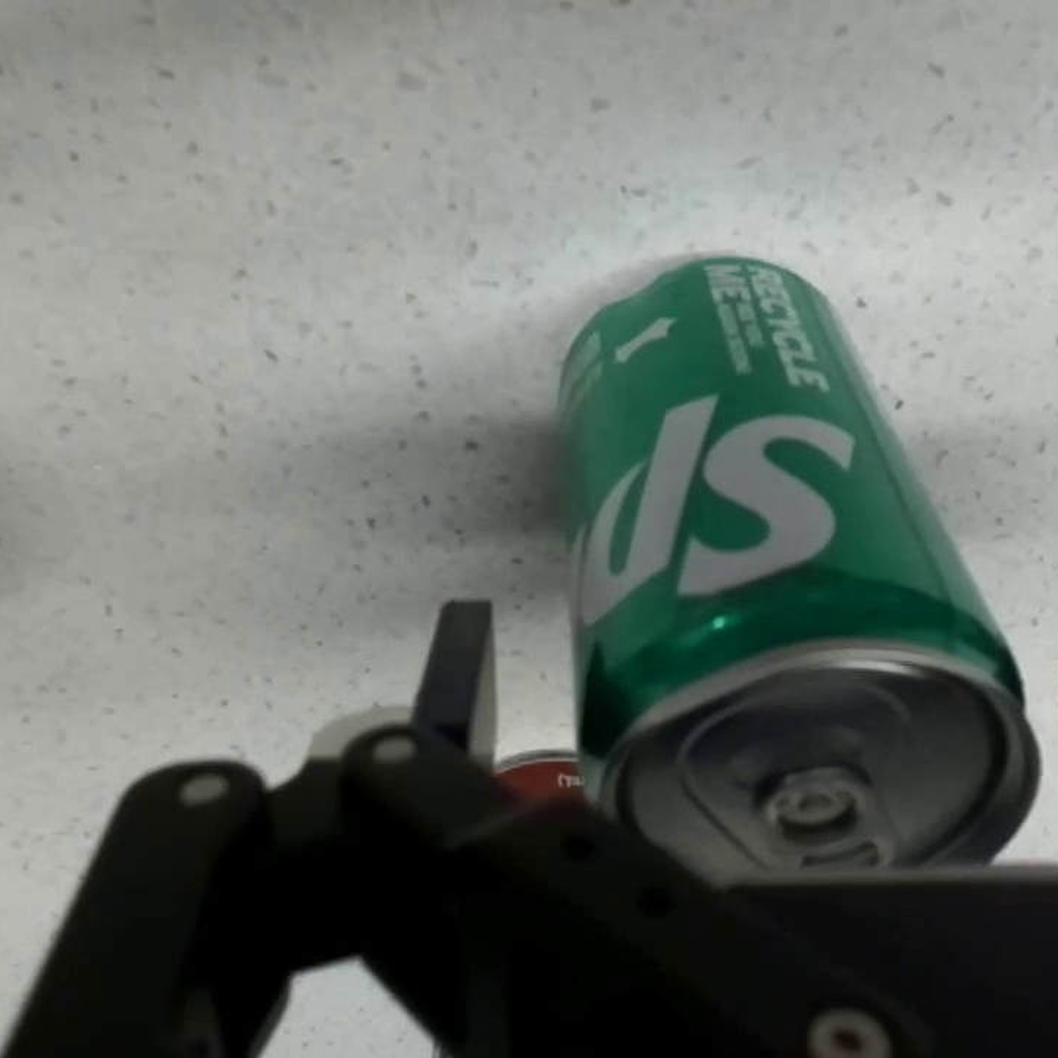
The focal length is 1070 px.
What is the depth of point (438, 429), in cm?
22.0
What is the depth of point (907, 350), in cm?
21.2
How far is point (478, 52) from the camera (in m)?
0.177
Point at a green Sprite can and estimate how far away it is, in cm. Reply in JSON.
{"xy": [803, 732], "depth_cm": 12.9}
